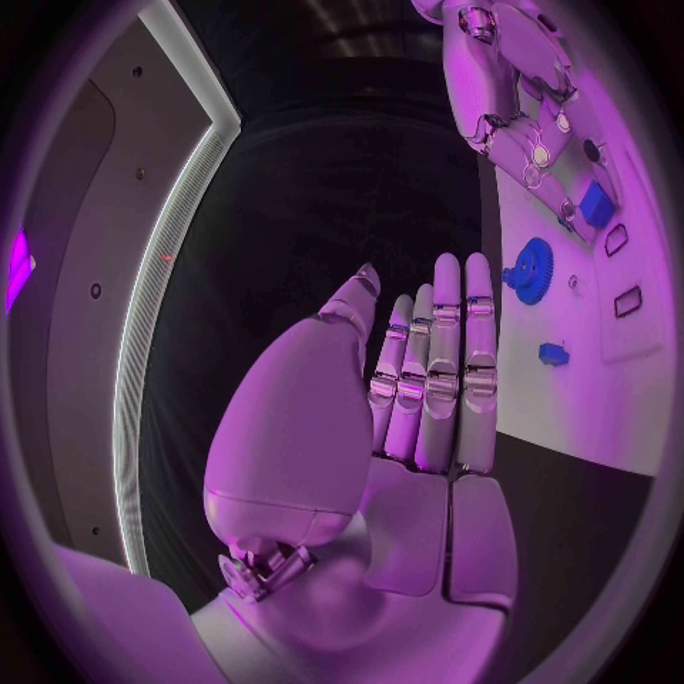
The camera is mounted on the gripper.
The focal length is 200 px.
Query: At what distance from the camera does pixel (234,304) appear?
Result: approximately 65.1 cm
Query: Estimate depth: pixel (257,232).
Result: approximately 69.2 cm
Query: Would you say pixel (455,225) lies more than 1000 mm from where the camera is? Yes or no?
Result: no
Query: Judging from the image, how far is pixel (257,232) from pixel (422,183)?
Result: approximately 66.0 cm
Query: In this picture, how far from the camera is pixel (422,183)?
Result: approximately 58.8 cm
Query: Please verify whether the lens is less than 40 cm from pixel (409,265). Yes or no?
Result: no
